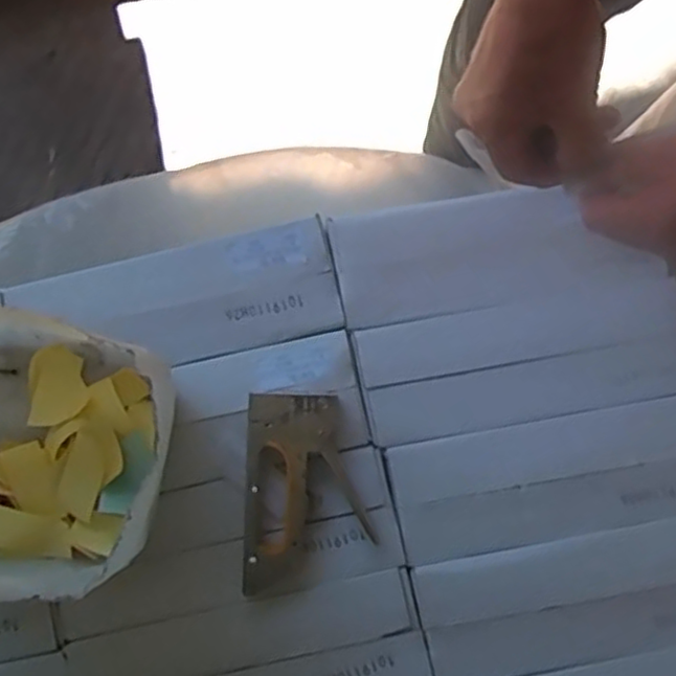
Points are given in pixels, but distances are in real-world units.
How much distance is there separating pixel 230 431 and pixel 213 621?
168 millimetres

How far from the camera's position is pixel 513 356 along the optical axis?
26.19 inches

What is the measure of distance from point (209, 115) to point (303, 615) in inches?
35.09

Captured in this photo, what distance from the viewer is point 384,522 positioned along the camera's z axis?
648mm

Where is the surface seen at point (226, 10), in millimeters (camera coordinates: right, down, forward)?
(-191, -561, 1231)

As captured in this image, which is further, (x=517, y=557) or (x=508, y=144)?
(x=517, y=557)

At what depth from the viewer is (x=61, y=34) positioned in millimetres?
1237

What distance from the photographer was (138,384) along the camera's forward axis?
2.153 ft

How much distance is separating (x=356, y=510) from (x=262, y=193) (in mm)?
544

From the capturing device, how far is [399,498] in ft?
2.137

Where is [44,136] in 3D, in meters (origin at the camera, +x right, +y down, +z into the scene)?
(-0.491, -0.337, 1.201)

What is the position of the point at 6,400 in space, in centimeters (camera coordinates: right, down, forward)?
(-29.9, 5.6, 64.9)

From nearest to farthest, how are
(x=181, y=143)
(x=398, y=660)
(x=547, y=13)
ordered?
(x=547, y=13), (x=398, y=660), (x=181, y=143)

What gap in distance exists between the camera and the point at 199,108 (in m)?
1.231

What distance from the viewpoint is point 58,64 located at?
1.229 metres

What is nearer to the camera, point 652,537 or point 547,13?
point 547,13

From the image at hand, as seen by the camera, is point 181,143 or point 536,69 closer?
point 536,69

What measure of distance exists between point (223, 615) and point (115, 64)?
0.962m

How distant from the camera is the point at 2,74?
1232 millimetres

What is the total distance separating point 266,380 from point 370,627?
0.239 metres

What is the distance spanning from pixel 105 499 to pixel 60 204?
0.580 meters

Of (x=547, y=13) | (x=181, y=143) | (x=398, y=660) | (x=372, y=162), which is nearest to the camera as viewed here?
(x=547, y=13)

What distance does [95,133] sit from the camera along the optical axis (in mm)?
1202
